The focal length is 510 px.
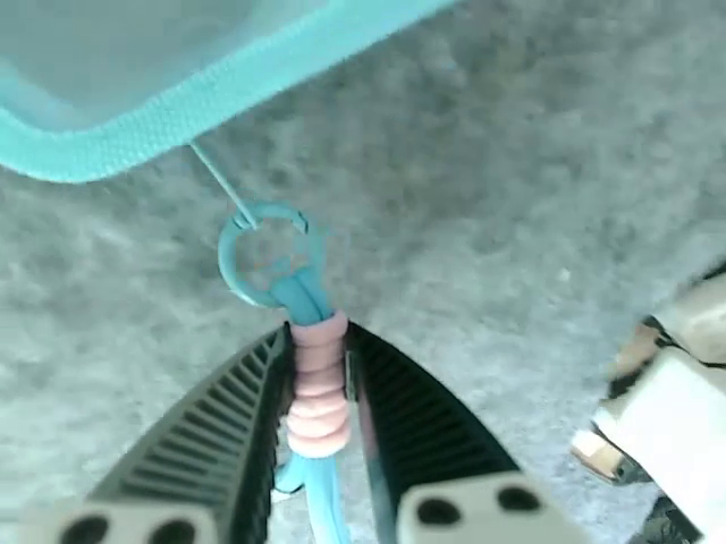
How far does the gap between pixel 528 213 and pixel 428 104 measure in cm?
5.4

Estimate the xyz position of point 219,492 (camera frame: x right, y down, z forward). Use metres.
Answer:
(-0.022, 0.033, 0.079)

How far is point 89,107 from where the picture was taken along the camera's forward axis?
0.120 m

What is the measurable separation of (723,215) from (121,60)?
0.212 meters

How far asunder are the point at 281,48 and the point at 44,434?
142mm

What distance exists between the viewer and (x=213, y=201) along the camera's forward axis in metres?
0.140

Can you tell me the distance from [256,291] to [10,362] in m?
0.074

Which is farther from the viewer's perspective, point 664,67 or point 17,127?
point 664,67

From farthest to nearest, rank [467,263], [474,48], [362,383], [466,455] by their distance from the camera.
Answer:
1. [467,263]
2. [474,48]
3. [362,383]
4. [466,455]

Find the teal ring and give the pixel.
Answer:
(263,255)

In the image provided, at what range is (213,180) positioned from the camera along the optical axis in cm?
13.7

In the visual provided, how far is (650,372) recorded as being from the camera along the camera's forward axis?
0.704 feet

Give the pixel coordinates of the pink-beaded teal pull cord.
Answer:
[315, 387]

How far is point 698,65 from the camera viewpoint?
0.524 feet

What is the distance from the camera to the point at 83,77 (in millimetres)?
117

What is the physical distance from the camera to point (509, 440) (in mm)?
237

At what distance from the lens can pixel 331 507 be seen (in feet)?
0.443

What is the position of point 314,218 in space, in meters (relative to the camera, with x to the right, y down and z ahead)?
(-0.014, -0.017, 0.151)

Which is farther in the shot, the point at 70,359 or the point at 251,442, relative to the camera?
the point at 70,359
